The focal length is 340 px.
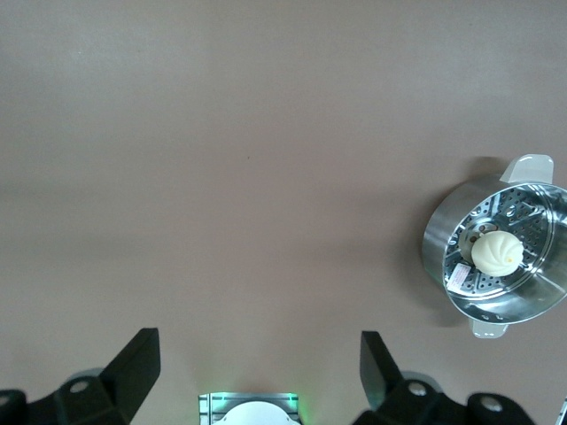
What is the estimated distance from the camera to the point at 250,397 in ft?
2.199

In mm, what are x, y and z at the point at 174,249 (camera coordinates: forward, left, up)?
(571, 185, -59)

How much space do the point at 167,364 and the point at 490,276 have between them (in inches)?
24.17

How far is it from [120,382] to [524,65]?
641 mm

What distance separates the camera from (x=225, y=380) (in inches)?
25.77

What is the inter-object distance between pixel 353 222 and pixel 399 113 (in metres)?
0.186

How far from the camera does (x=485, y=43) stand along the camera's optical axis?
0.501m

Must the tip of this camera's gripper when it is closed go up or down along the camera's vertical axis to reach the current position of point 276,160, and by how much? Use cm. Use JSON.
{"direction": "up", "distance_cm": 14.3}

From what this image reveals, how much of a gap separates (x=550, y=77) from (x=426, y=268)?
35.2 cm

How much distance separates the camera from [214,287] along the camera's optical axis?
59.6cm

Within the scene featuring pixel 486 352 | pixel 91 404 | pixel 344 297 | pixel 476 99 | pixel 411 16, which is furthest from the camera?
pixel 486 352

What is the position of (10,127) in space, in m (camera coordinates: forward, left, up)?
(0.501, 0.407, 0.127)

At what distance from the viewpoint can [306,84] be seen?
1.655ft

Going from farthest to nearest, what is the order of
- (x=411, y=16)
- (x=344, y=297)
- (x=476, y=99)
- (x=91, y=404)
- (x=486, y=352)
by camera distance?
(x=486, y=352) → (x=344, y=297) → (x=476, y=99) → (x=411, y=16) → (x=91, y=404)

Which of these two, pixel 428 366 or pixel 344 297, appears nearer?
pixel 344 297

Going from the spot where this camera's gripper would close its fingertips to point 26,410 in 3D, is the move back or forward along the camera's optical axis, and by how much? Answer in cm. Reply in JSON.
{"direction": "back", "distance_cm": 6.6}

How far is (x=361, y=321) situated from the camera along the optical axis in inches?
24.89

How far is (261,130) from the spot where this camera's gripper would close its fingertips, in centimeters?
40.4

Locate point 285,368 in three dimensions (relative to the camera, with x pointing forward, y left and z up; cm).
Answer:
(65.4, 0.0, -29.7)

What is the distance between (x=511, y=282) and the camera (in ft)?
2.024

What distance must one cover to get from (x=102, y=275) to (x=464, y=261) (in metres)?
0.632

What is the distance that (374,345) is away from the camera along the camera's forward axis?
0.133 m

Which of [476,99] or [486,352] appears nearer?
[476,99]

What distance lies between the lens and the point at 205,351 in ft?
2.078

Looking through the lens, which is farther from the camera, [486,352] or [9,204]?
[486,352]

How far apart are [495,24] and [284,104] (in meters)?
0.328

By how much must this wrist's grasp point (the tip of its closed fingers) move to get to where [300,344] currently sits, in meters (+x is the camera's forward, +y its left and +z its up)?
(0.476, -0.039, -0.185)
